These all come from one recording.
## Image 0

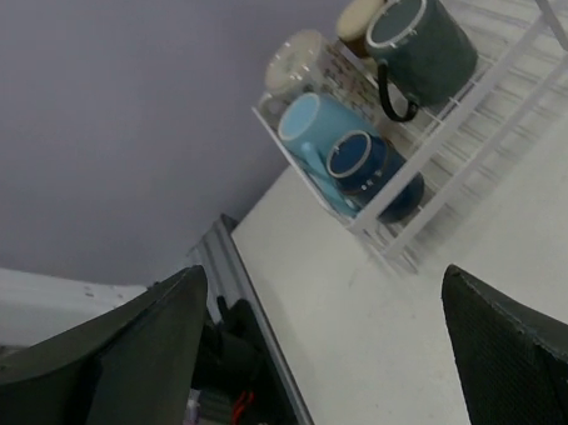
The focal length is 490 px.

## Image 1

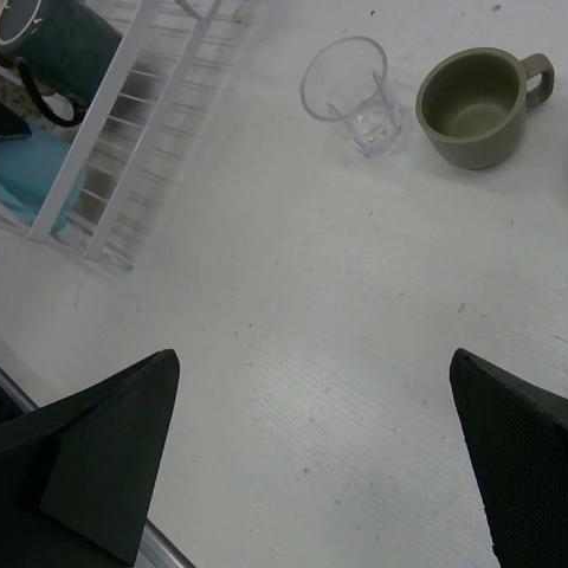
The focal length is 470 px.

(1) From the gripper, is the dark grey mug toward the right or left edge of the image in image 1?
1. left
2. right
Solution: 1. left
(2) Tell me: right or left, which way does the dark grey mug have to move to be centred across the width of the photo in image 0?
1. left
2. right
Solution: 1. left
